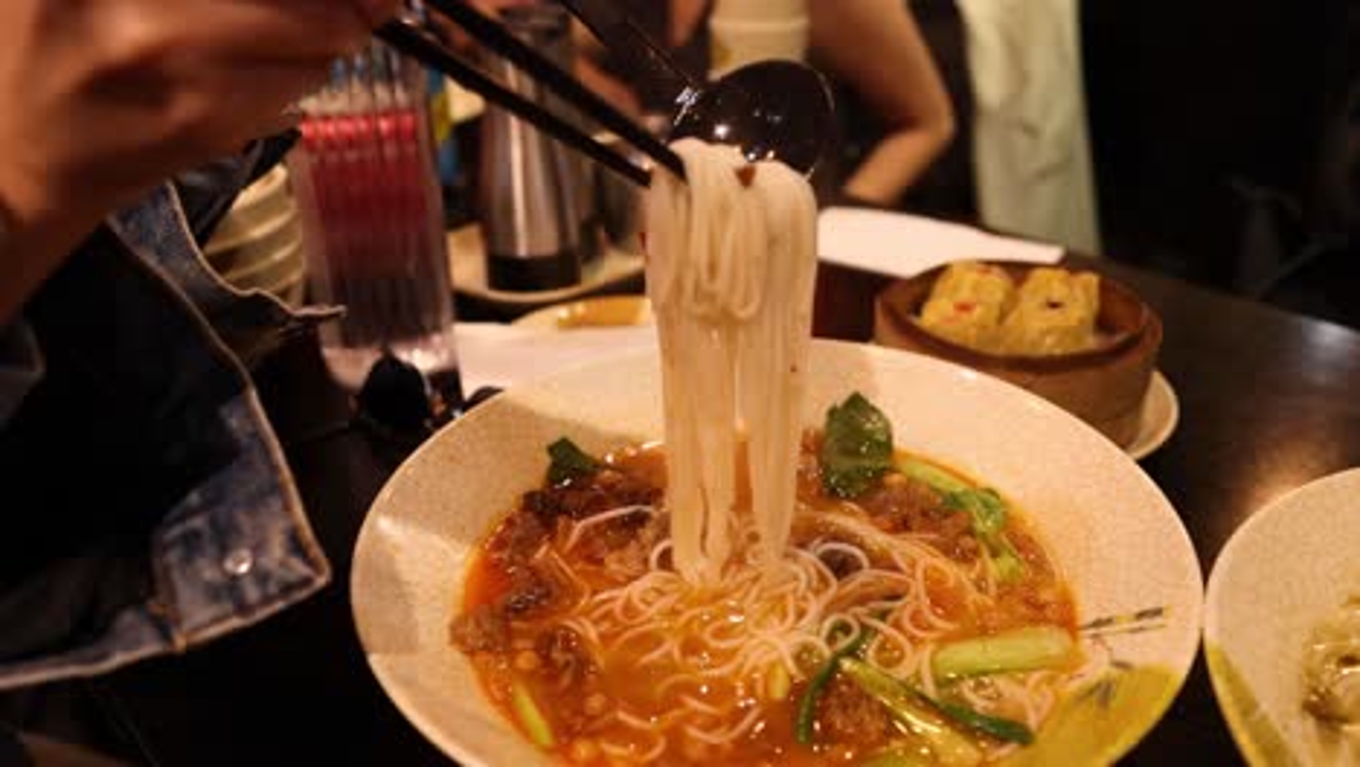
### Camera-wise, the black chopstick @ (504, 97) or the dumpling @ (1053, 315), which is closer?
The black chopstick

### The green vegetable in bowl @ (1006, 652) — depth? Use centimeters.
~57.8 cm

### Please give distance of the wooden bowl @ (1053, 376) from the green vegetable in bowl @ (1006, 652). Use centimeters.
~16.0 cm

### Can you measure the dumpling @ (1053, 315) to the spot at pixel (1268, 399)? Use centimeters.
~11.1 cm

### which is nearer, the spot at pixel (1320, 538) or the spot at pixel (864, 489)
The spot at pixel (1320, 538)

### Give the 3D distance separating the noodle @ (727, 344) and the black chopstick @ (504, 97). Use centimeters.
~13.2 cm

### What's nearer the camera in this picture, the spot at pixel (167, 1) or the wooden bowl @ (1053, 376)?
The spot at pixel (167, 1)

